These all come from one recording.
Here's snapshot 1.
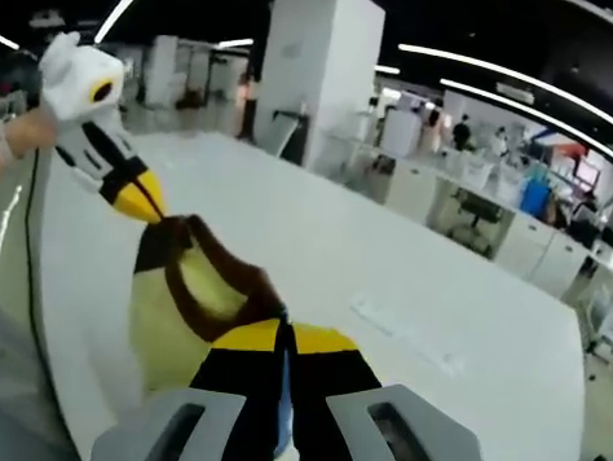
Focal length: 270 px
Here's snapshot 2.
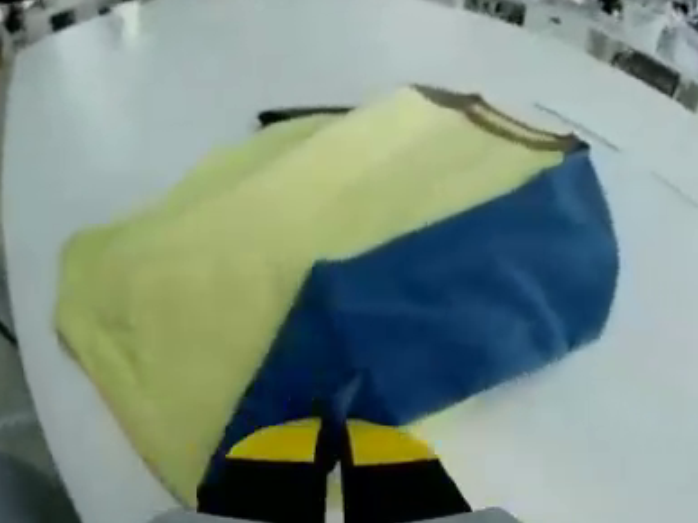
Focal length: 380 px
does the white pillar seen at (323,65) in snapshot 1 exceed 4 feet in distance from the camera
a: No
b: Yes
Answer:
b
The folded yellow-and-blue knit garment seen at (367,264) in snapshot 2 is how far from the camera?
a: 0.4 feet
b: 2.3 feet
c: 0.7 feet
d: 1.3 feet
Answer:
c
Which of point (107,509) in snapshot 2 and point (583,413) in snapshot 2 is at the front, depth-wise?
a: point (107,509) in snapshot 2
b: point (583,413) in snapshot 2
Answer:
a
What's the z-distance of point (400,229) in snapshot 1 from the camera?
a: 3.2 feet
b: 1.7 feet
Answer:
a
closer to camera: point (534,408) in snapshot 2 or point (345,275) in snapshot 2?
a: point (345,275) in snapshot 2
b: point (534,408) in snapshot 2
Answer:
b
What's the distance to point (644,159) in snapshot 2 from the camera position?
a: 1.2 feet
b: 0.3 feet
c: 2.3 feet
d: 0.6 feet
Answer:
a
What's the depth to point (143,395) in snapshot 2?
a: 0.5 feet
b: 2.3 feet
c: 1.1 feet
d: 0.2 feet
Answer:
a
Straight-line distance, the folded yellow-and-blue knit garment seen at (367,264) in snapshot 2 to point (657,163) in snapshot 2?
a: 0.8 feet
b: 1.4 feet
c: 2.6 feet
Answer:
b
